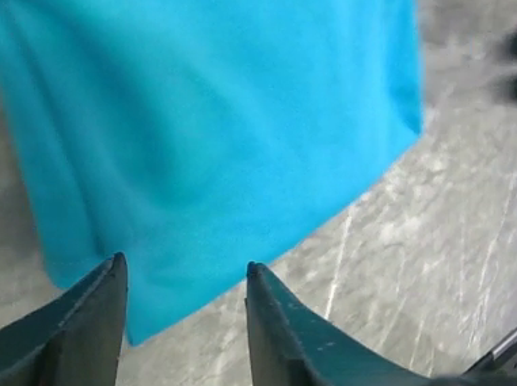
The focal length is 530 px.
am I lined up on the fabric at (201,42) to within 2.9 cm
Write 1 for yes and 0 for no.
1

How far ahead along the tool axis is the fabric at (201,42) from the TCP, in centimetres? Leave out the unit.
9.0

